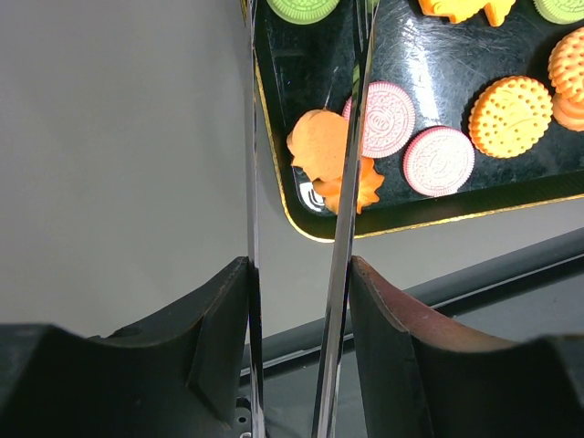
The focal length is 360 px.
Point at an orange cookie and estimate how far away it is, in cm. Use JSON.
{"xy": [512, 113], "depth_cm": 21.2}
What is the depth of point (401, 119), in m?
0.21
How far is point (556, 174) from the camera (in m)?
0.24
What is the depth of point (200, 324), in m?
0.08
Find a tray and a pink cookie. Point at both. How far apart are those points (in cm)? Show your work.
Tray: at (441, 61), depth ≈ 20.9 cm
Pink cookie: at (390, 120), depth ≈ 21.3 cm
Difference in the image plane ≈ 4.5 cm
Depth difference = 21.3 − 20.9 = 0.4 cm
Total distance = √(difference in the image plane² + depth difference²) = √(4.5² + 0.4²) = 4.5 cm
